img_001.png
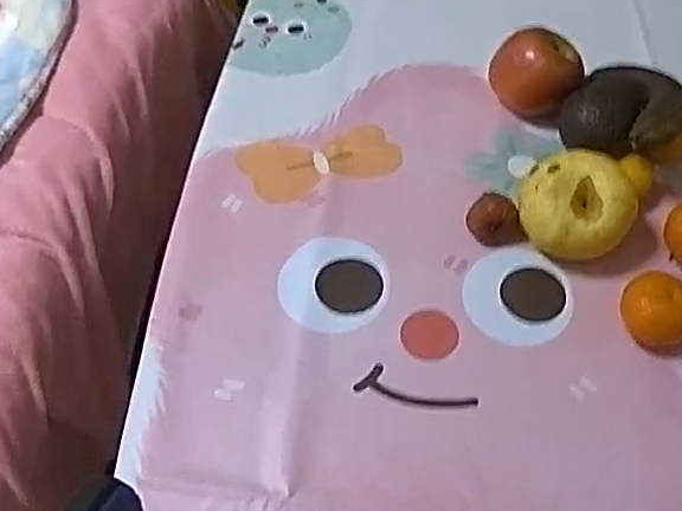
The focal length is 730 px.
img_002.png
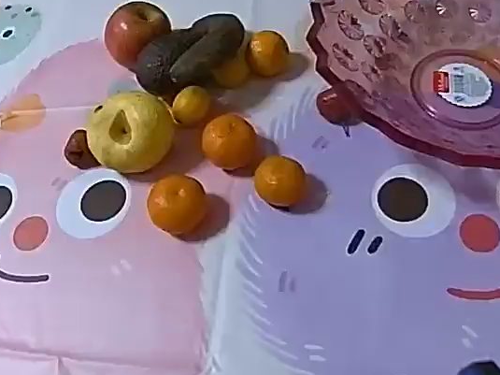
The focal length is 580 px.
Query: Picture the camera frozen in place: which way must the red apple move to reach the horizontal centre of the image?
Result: right
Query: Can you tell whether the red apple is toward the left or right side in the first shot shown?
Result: right
